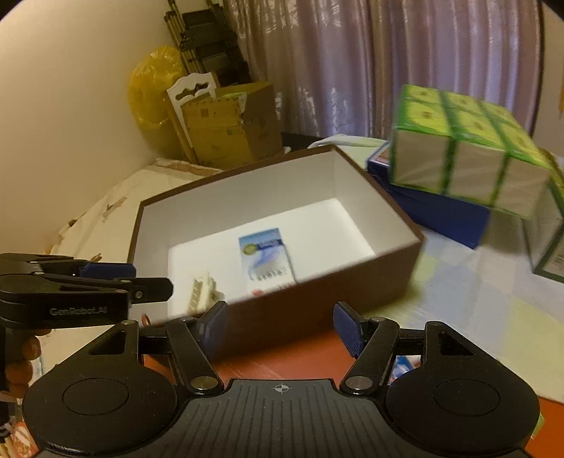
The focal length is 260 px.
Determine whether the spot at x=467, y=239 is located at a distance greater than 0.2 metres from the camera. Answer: Yes.
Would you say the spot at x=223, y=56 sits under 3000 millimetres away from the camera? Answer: Yes.
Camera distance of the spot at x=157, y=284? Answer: 17.7 centimetres, roughly.
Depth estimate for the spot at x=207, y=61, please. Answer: That's 136.7 centimetres.
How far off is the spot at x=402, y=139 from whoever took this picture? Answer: Somewhere near 30.1 centimetres.
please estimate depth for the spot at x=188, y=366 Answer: 6.4 centimetres or so.
